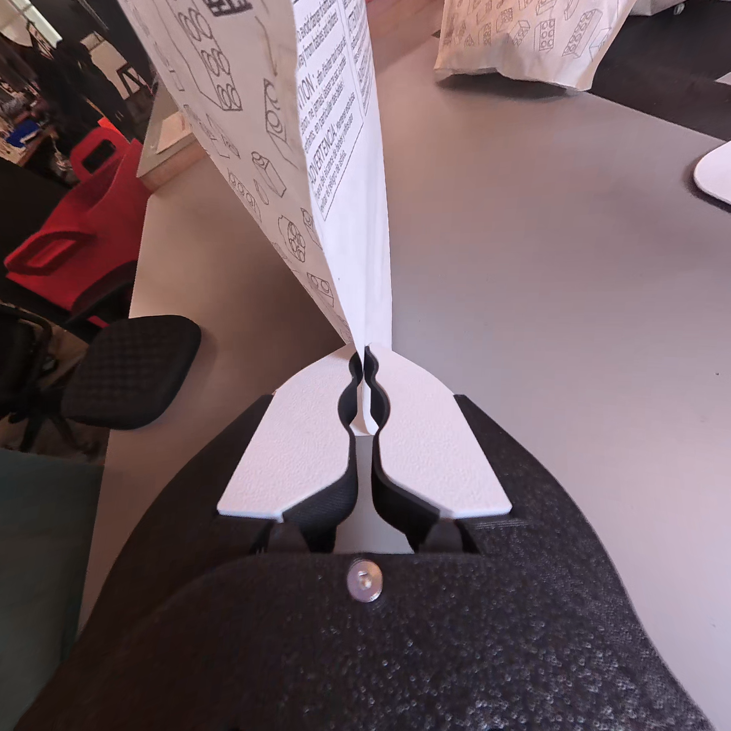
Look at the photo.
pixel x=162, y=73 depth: 7.2 cm
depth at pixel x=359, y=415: 20.9 cm
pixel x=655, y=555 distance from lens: 13.3 cm
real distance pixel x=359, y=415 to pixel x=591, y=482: 13.1 cm
